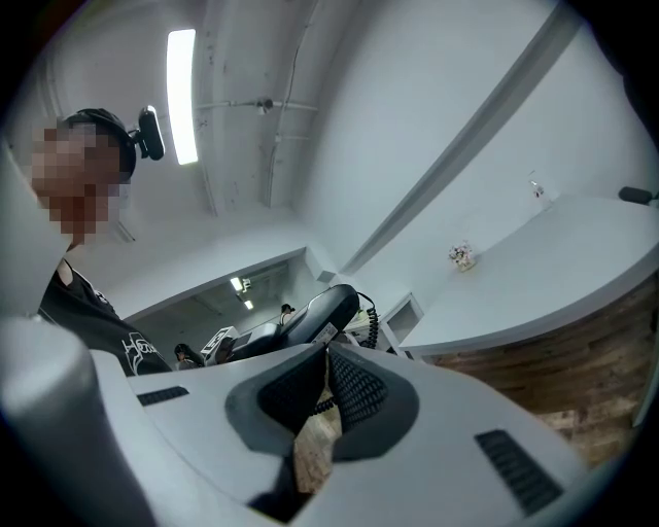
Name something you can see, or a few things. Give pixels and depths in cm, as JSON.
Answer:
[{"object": "handset", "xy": [323, 309], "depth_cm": 20.7}]

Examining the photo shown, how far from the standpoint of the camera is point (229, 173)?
1.820 meters

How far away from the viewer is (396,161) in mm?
1073

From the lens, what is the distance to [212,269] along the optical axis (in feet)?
5.932

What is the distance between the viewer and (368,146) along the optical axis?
1.212 m

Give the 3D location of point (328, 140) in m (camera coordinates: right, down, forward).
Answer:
(-0.006, -1.418, 1.524)

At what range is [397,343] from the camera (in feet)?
4.066

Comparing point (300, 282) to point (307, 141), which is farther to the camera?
point (300, 282)

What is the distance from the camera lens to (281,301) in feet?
20.960

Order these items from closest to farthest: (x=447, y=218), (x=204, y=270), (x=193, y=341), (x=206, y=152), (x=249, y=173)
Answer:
(x=447, y=218)
(x=206, y=152)
(x=204, y=270)
(x=249, y=173)
(x=193, y=341)

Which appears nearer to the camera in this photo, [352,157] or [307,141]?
[352,157]

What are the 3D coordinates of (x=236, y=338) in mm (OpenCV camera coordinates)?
(-145, 117, 208)

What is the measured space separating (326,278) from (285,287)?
3.365 m

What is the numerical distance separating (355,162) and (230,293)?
566.2cm

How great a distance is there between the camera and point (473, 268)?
0.820 metres

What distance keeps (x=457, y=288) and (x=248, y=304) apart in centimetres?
668.6

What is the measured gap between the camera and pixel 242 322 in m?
5.574

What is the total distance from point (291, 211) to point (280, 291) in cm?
436.4
